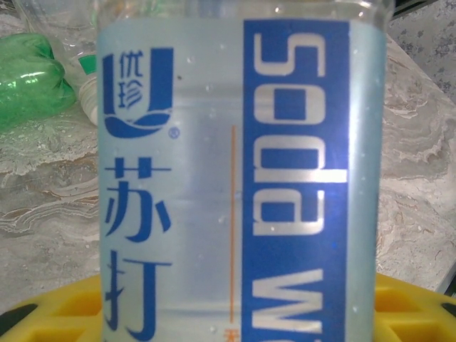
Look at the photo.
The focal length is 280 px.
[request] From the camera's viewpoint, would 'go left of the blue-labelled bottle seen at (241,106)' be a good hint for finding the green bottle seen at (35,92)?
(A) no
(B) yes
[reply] B
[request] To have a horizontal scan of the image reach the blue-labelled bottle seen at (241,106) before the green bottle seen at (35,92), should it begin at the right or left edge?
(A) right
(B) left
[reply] A
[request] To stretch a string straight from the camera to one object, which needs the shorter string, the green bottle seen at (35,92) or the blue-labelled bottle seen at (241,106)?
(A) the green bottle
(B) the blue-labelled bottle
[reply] B
